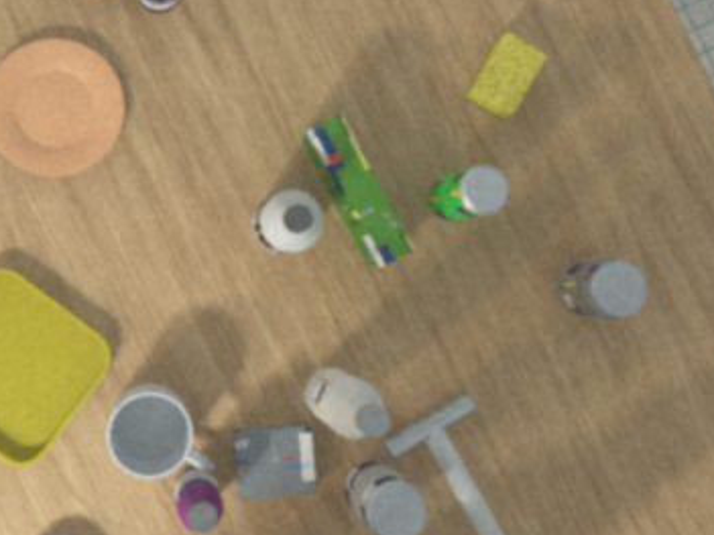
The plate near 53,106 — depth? 116.5 centimetres
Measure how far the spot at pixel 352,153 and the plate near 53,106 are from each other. 34.7 centimetres
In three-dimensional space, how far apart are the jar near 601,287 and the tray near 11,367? 65.6 centimetres
